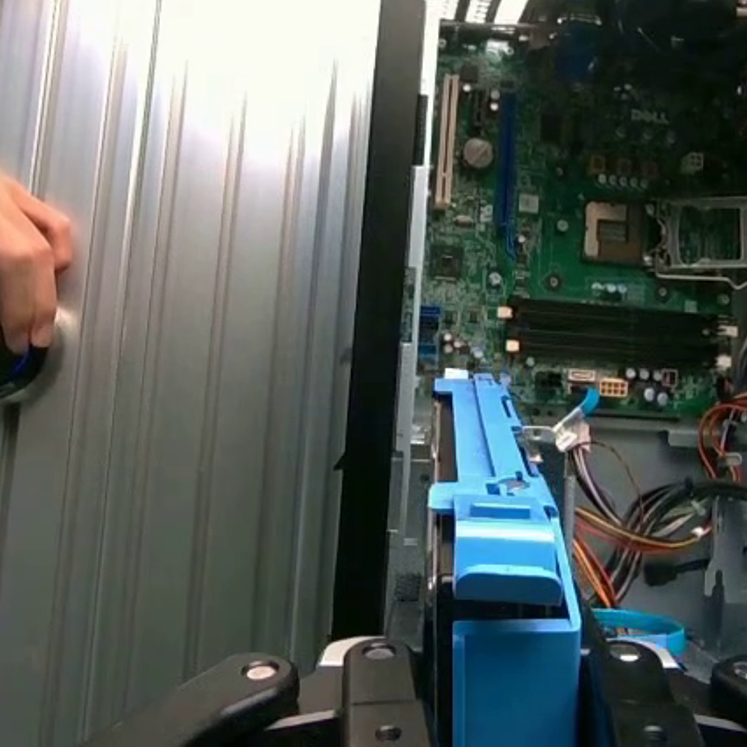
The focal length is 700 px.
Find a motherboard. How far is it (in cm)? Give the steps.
Pixel: (591, 234)
Endpoints: (581, 388), (606, 72)
Apparent size = √((606 − 581)² + (388 − 72)²) = 317 px
Actual size ≈ 21.7 cm
Depth = focal length × actual size ÷ apparent size = 700 × 21.7 ÷ 317 = 47.9 cm
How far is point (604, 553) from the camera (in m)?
0.411
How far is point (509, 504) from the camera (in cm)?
12.6
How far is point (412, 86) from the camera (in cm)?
29.3
